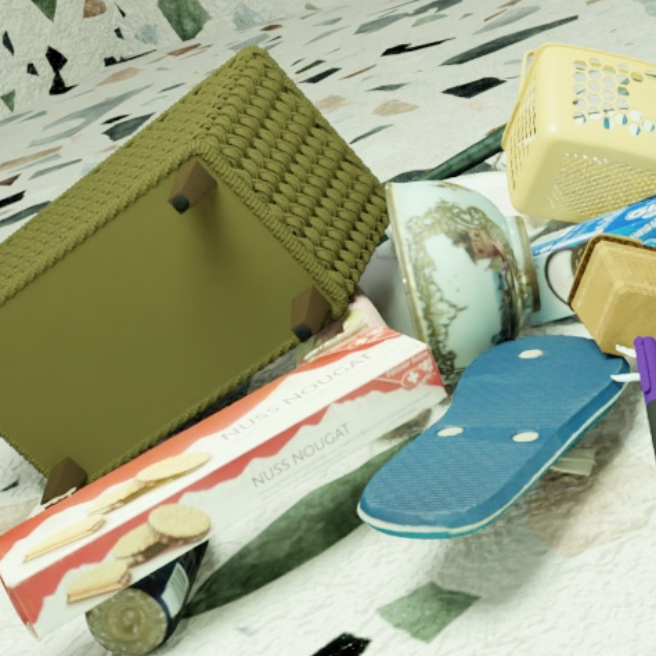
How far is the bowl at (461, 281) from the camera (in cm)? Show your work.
Endpoints: (414, 182), (451, 383)
Real size: about 15.1 cm
Apparent size = sqrt((451 - 414)^2 + (383 - 182)^2) = 204 px
Focal length: about 1270 px
Distance = focal length * real size / apparent size = 1270 * 15.1 / 204 = 94.0 cm
